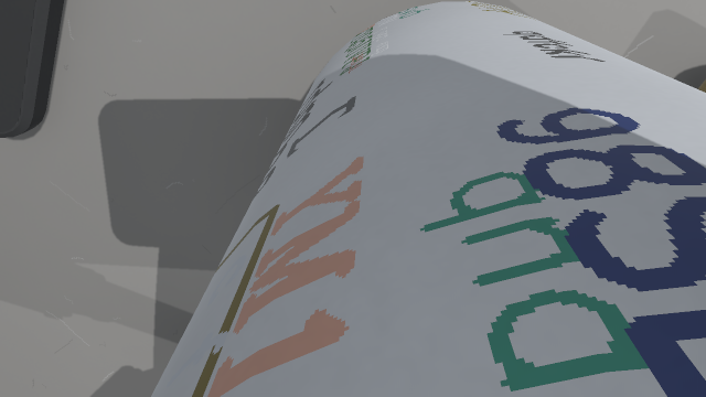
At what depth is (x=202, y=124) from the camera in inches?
4.61

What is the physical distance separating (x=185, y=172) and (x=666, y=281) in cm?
12.2

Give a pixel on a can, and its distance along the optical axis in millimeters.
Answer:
(467, 226), 21 millimeters

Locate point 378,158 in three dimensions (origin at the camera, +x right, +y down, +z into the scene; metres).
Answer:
(0.002, -0.003, 0.033)

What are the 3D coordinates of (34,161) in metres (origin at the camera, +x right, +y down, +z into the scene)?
(-0.085, -0.010, 0.125)

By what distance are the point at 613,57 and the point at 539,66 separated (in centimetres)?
1.3

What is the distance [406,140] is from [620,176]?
15 millimetres

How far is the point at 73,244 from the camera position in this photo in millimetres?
137

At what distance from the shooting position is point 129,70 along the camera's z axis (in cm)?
11.2

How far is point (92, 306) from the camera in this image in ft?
0.486

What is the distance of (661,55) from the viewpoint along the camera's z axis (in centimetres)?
10.4

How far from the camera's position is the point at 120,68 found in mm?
112

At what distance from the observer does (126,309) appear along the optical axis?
5.82 inches

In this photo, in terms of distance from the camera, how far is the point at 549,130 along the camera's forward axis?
0.028 metres
